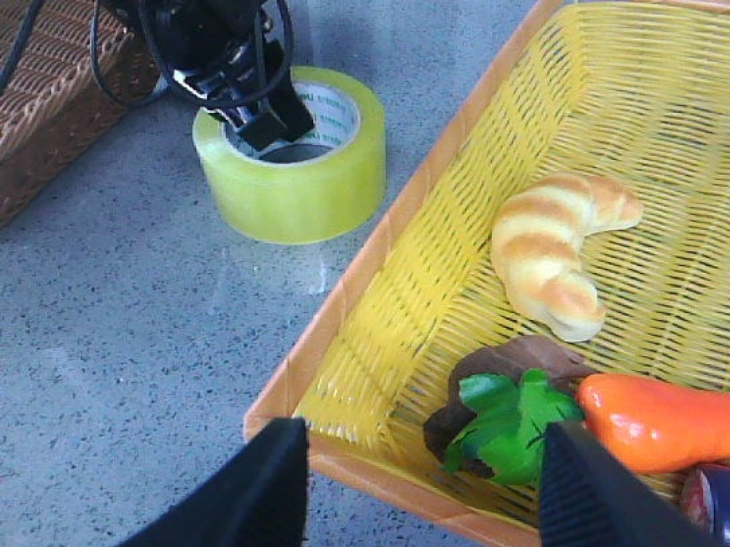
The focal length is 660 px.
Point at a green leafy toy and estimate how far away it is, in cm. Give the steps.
Location: (503, 437)
Edges: (502, 483), (527, 370)
Apparent size = √((527 - 502)² + (483 - 370)²) = 116 px
Actual size ≈ 4.6 cm
Distance = focal length × actual size / apparent size = 660 × 4.6 / 116 = 26.2 cm
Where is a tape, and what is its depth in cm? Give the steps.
Location: (273, 198)
Edges: (212, 194), (384, 123)
Apparent size = √((384 - 212)² + (194 - 123)²) = 186 px
Actual size ≈ 11.0 cm
Distance = focal length × actual size / apparent size = 660 × 11.0 / 186 = 39.0 cm
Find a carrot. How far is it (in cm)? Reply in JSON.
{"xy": [659, 426], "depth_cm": 26.4}
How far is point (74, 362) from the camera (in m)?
0.34
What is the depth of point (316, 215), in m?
0.39
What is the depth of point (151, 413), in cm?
32.5
